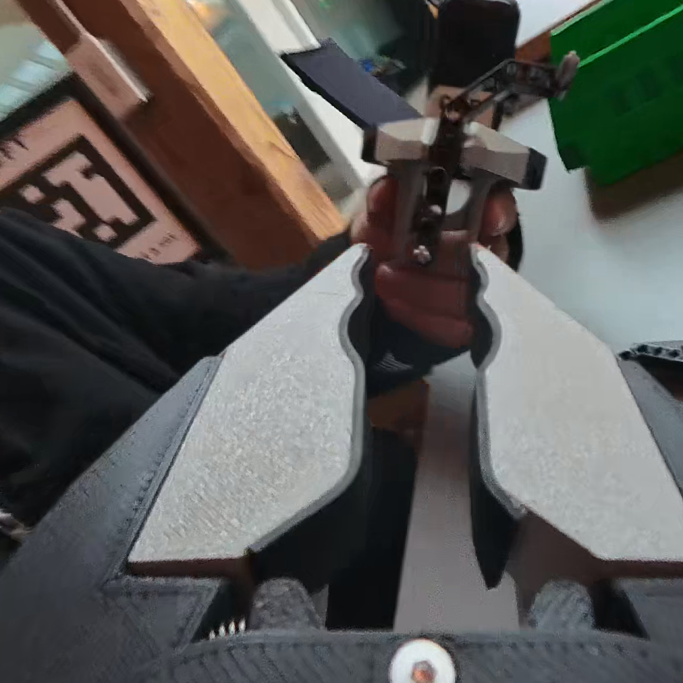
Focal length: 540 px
Tell me the distance from the viewpoint to the point at 663,323.
Answer:
The range from the camera to the point at 663,323 is 269mm.
How far does the point at 554,379 lie from the point of view of this shot?
Answer:
Along the camera's viewing axis, the point at 554,379 is 87mm out.
Which object has the greater depth, the point at 70,124 or the point at 378,521?
Answer:
Of the point at 70,124 and the point at 378,521, the more remote from the camera is the point at 70,124.
Work out whether the point at 563,511 or the point at 248,281 is the more distant one.
Answer:
Of the point at 563,511 and the point at 248,281, the one sitting further away is the point at 248,281.
